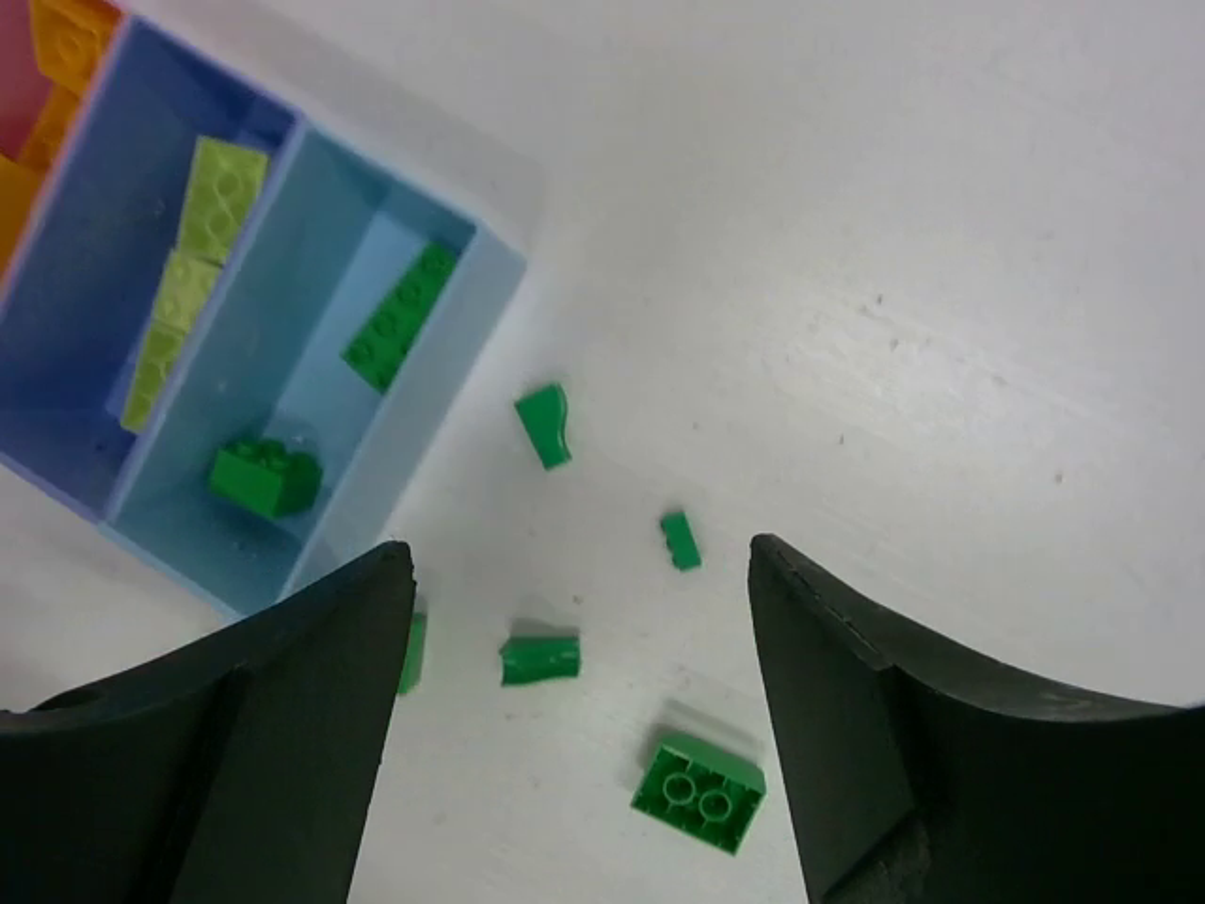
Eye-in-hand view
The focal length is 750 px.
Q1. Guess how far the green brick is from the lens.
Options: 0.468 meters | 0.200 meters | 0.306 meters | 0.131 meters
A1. 0.306 meters

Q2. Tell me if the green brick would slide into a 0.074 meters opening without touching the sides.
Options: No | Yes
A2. Yes

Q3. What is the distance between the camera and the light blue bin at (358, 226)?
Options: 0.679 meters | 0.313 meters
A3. 0.313 meters

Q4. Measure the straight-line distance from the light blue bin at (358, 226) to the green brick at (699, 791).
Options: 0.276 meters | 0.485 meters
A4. 0.276 meters

